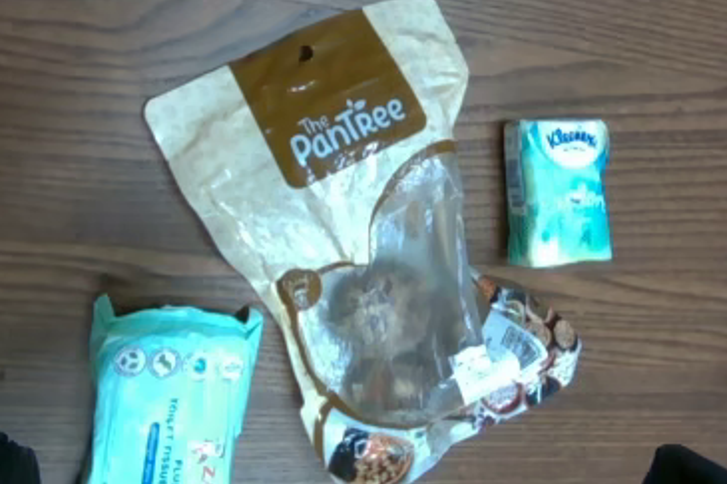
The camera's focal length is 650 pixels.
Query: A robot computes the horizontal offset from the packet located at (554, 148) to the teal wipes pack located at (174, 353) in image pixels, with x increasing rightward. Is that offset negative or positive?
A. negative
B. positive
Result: A.
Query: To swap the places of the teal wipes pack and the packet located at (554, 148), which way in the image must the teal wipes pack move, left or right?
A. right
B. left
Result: A.
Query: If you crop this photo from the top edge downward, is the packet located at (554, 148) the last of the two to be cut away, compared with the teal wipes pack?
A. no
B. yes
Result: A.
